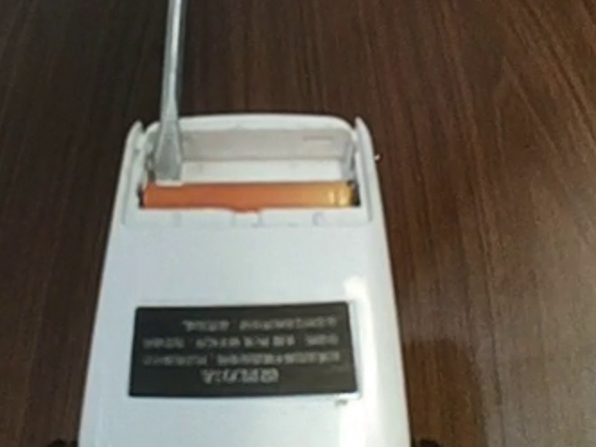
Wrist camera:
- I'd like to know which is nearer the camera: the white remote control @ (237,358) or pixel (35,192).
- the white remote control @ (237,358)
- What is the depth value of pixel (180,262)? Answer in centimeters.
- approximately 10.7 centimeters
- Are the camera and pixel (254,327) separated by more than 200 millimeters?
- no
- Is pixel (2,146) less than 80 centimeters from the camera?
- yes
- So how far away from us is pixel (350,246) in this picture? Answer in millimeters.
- approximately 110 millimeters
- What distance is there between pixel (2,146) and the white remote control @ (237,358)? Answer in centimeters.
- approximately 32.6 centimeters
